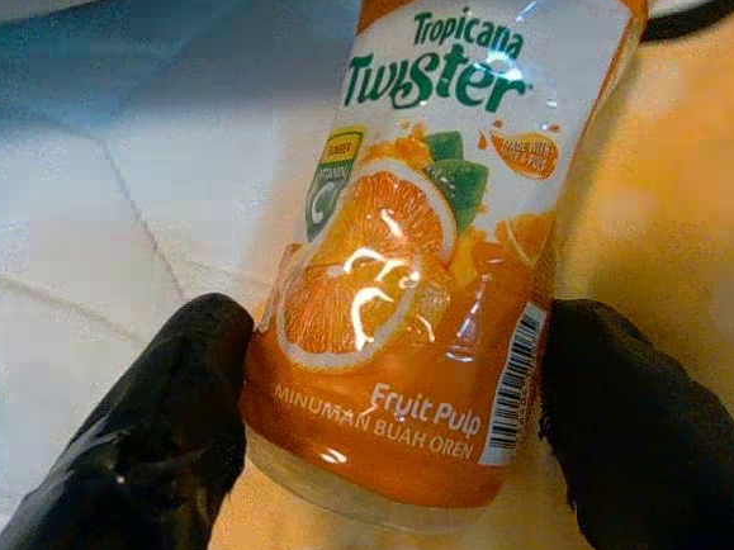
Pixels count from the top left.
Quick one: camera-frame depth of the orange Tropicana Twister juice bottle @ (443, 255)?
7.5 cm
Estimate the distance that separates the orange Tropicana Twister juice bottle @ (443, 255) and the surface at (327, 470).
3.6 cm
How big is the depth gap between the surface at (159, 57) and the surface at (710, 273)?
4.7 cm
